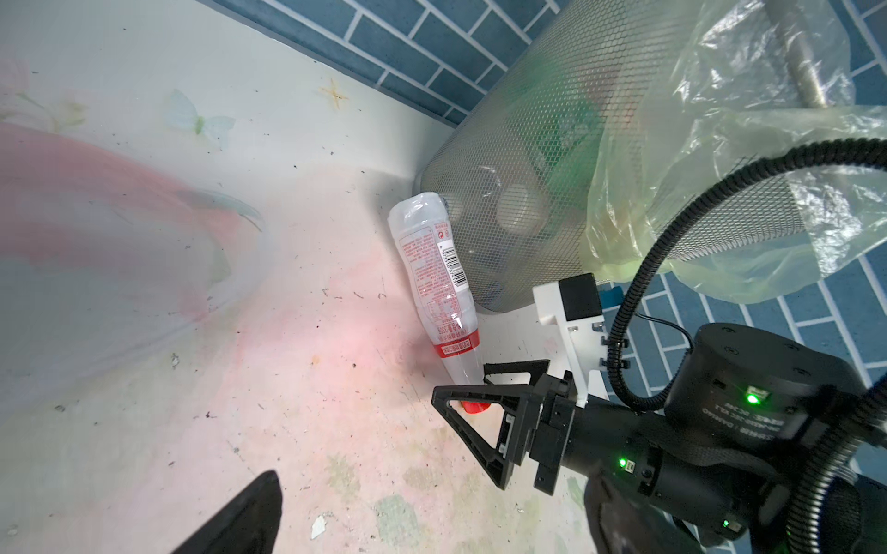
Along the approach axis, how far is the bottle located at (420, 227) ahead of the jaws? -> 0.217m
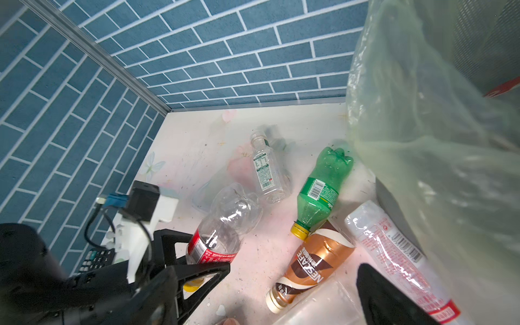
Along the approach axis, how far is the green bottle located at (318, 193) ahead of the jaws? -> 0.192m
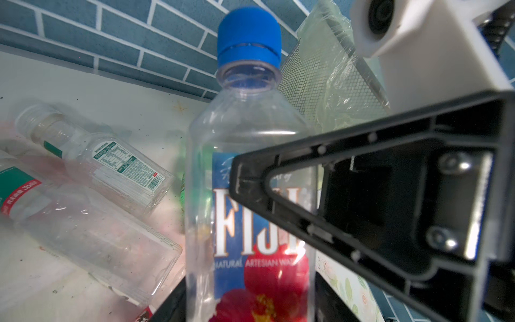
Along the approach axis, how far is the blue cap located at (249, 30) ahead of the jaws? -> 0.031m
